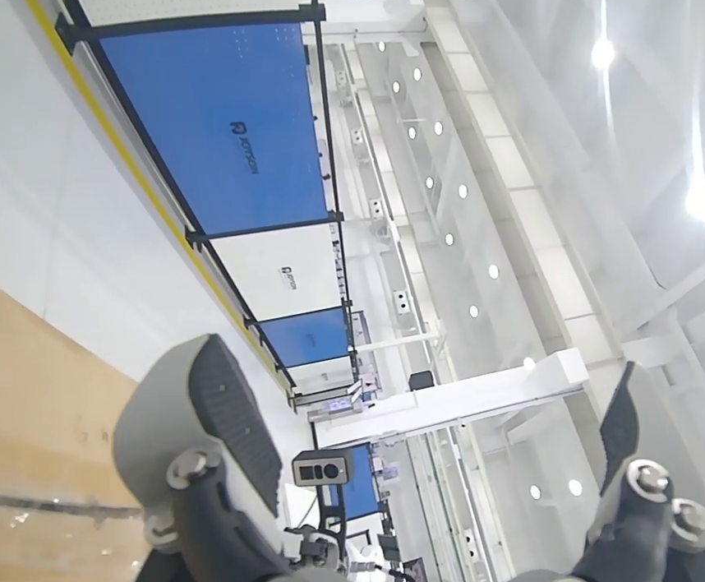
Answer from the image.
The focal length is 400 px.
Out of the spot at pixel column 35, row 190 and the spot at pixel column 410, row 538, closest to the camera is the spot at pixel column 35, row 190.
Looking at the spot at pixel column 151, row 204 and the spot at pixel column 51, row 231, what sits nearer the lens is the spot at pixel column 51, row 231.
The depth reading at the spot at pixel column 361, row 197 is 28.4 ft.
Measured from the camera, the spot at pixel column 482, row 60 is 26.4 ft away.
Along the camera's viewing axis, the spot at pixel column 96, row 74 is 7.5 ft out.
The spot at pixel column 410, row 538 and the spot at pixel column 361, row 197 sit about 23.7 ft from each other.
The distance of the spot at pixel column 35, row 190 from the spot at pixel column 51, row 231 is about 0.5 ft.
